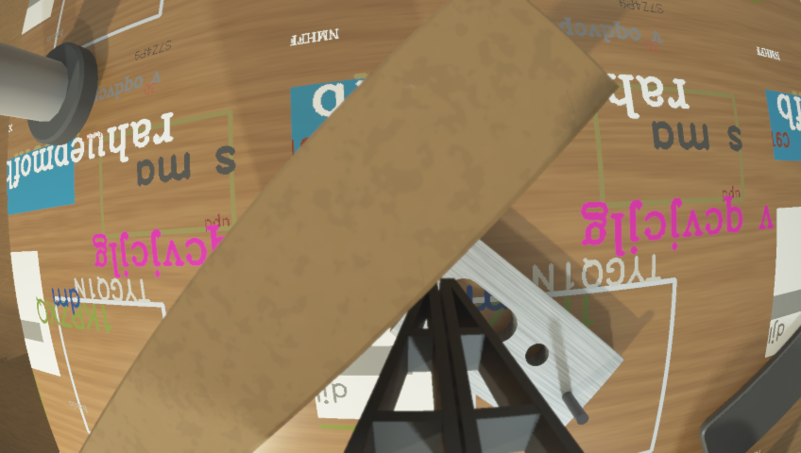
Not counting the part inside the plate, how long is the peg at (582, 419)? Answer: 29 millimetres
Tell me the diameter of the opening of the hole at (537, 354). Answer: 15 millimetres
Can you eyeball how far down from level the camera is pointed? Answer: 85 deg
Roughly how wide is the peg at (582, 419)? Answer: 7 millimetres
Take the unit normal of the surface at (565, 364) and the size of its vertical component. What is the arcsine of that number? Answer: 90 deg
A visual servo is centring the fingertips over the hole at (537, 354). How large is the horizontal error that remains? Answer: 89 millimetres
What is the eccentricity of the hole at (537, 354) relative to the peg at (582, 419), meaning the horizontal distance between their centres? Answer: 38 millimetres
